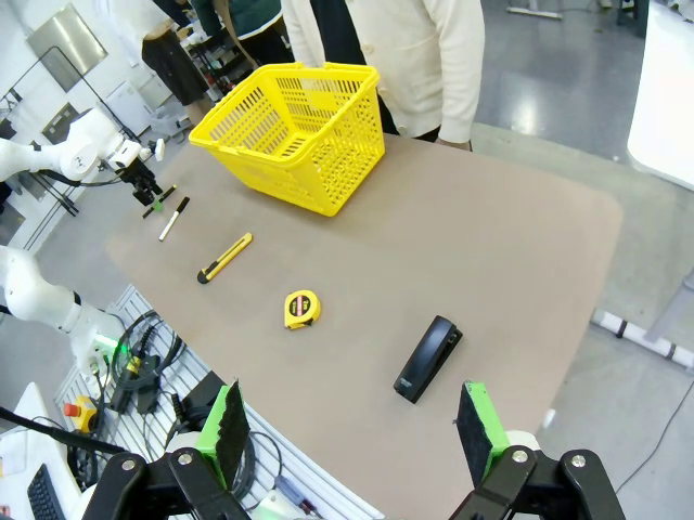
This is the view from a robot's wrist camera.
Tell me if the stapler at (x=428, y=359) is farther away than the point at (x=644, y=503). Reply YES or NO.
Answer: NO
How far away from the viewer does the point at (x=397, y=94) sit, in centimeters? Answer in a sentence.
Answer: The point at (x=397, y=94) appears at a camera distance of 82.5cm.
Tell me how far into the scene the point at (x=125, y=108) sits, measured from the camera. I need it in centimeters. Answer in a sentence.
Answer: From where the picture was taken, the point at (x=125, y=108) is about 354.9cm away.
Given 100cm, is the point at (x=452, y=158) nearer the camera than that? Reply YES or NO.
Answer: YES
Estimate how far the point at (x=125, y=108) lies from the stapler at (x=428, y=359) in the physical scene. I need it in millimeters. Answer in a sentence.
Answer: distance from the stapler at (x=428, y=359) to the point at (x=125, y=108) is roughly 4374mm
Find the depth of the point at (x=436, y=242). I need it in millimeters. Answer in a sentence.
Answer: The distance from the camera to the point at (x=436, y=242) is 627mm.
